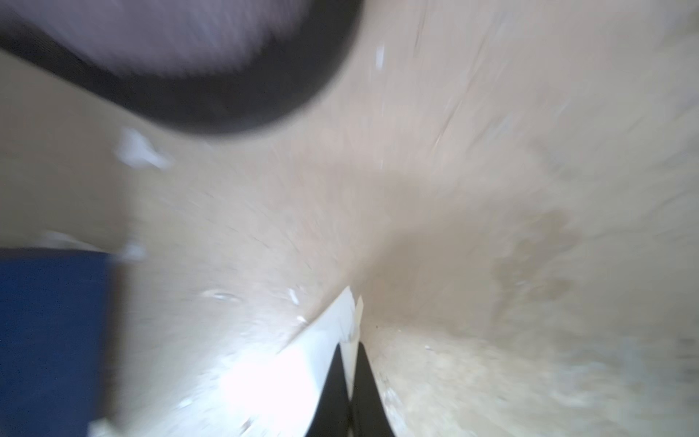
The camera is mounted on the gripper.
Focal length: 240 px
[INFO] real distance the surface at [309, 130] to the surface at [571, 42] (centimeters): 18.4
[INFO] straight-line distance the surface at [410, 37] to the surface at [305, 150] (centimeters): 10.1
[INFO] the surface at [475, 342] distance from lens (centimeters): 14.7
